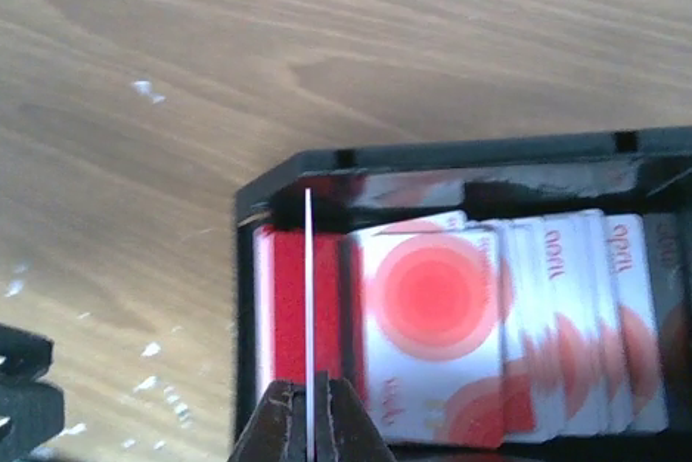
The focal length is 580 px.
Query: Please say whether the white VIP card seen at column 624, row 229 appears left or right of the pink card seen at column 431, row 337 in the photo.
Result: right
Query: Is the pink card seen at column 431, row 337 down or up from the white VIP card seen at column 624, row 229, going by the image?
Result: down
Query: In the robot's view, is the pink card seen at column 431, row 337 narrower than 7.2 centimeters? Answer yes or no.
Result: yes
